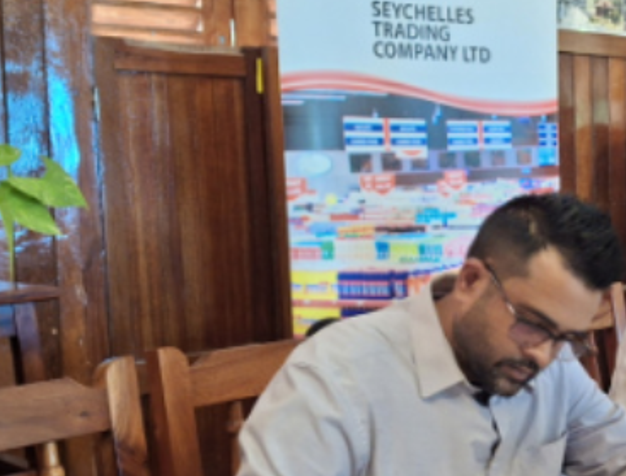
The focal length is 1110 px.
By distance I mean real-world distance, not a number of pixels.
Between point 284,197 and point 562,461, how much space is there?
1.48m

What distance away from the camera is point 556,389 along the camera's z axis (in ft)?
4.98

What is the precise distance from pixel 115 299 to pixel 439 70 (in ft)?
3.50

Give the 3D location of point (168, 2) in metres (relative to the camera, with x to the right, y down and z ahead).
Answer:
(-0.36, -0.60, 2.93)

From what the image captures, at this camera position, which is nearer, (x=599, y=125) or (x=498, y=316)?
(x=498, y=316)

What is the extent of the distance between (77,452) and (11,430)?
5.05ft

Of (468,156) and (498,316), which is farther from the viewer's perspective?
(468,156)

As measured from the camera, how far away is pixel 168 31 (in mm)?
2937

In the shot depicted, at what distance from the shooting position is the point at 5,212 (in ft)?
7.28

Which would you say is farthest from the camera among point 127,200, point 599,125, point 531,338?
point 599,125

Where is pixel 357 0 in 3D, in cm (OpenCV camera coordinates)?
(12, -60, 290)

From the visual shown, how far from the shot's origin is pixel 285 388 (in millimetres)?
1336

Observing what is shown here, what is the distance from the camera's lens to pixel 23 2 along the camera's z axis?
265 centimetres

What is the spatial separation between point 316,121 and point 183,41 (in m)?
0.43

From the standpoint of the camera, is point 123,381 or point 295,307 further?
point 295,307

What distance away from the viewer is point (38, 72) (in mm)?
2666

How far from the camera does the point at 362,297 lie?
9.57 ft

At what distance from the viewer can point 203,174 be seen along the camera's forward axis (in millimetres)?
2948

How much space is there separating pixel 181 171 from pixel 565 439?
1585mm

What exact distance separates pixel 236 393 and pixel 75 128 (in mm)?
1350

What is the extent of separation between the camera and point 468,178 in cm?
315

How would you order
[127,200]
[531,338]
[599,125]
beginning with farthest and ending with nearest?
[599,125]
[127,200]
[531,338]

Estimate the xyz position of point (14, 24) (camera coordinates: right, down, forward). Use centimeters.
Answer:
(-67, -48, 264)
